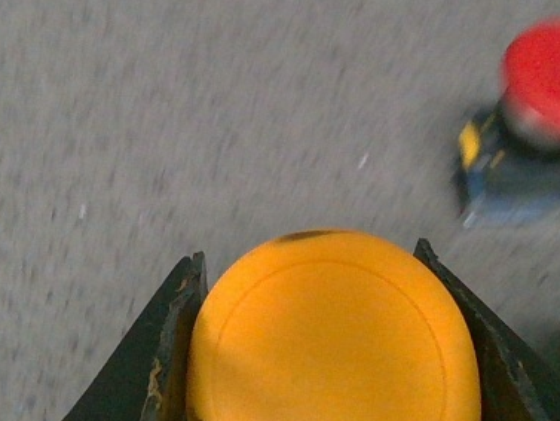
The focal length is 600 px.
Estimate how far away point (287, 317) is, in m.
0.077
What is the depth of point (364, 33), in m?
0.270
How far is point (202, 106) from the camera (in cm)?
25.7
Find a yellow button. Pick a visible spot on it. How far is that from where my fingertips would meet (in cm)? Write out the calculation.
Where the fingertips would meet: pixel (296, 267), depth ≈ 10.2 cm
Yellow button: pixel (336, 378), depth ≈ 7.3 cm
Forward = object depth − fingertip depth = 7.3 − 10.2 = -2.9 cm
Right of the fingertips ≈ 0.3 cm
Down from the fingertips ≈ 0.8 cm
Distance = √(forward² + right² + down²) = √((-2.9)² + 0.3² + 0.8²) = 3.0 cm
